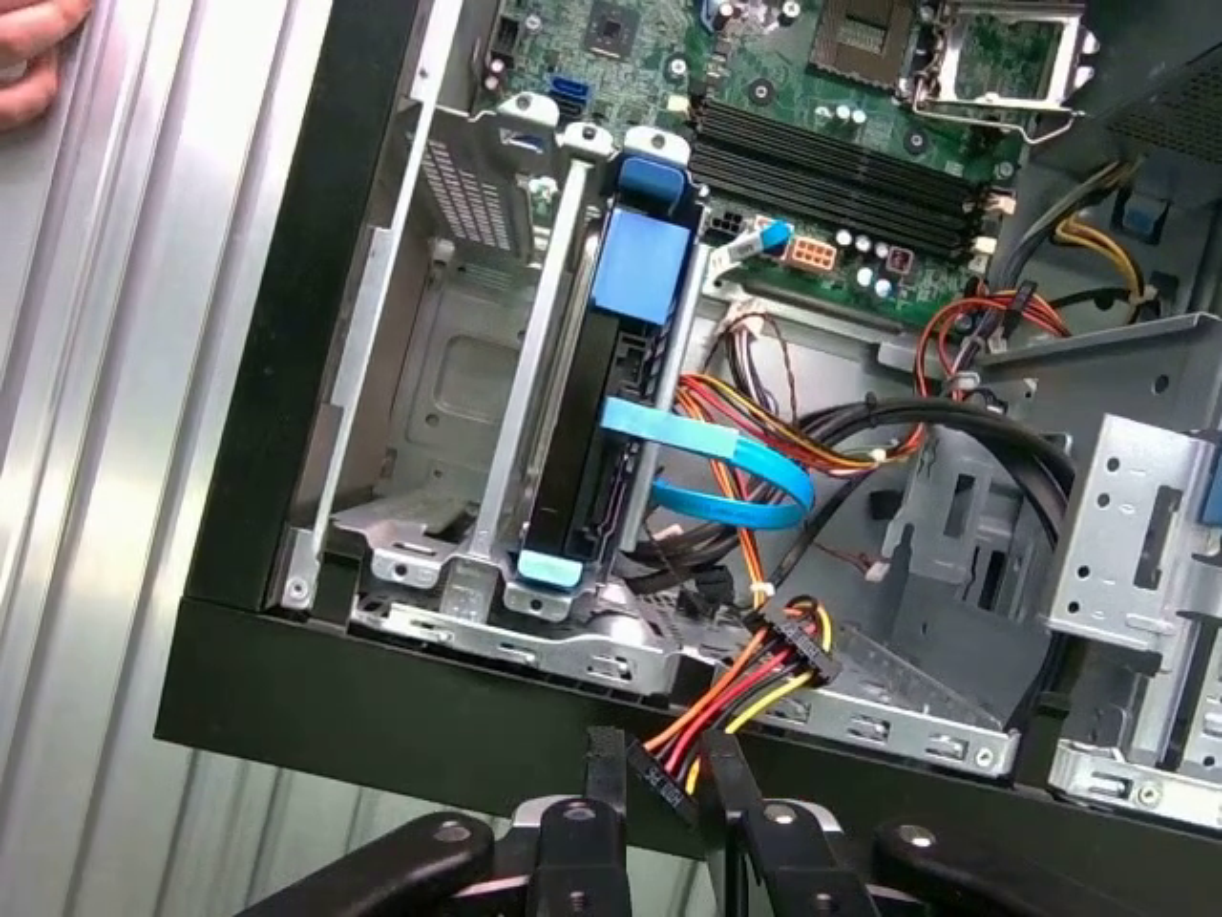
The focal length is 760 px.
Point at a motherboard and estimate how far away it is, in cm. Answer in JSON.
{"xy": [783, 90], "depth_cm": 34.0}
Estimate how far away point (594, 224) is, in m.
0.209
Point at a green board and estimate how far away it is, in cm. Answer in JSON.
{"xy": [634, 86], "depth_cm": 33.5}
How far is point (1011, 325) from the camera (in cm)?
31.1
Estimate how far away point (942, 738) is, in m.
0.197
